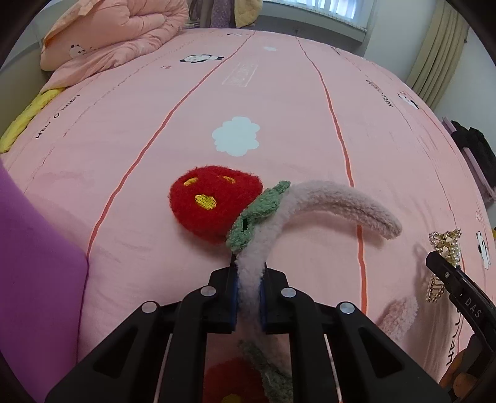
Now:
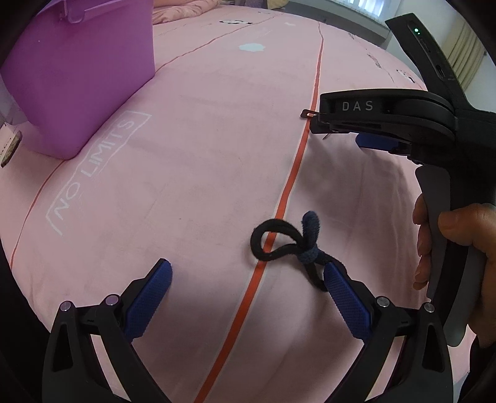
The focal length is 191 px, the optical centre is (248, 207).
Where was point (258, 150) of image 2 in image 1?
out of view
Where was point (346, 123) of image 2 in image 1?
moved
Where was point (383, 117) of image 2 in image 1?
moved
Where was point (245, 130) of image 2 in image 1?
out of view
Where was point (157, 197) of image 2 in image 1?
out of view
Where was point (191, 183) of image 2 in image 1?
out of view
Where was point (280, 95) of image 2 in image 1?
hidden
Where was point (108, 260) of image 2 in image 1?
out of view
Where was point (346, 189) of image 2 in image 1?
out of view
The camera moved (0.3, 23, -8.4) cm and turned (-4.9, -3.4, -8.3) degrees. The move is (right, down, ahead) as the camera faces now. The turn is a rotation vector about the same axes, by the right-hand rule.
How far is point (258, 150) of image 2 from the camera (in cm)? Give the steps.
In image 1: out of view, so can't triangulate
Depth ≈ 15.8 cm
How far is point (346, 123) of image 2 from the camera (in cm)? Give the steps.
In image 1: it moved, so can't triangulate
Depth ≈ 10.1 cm
